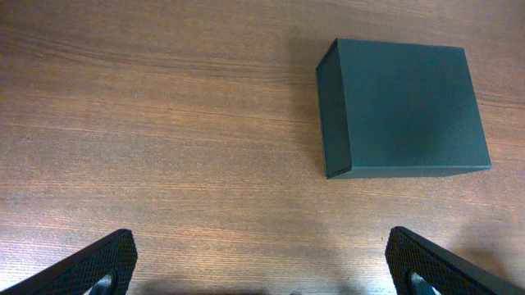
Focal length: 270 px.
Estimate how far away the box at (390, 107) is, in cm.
37.3
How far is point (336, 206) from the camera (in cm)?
39.2
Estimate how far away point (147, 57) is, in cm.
39.6
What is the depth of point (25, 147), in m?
0.342
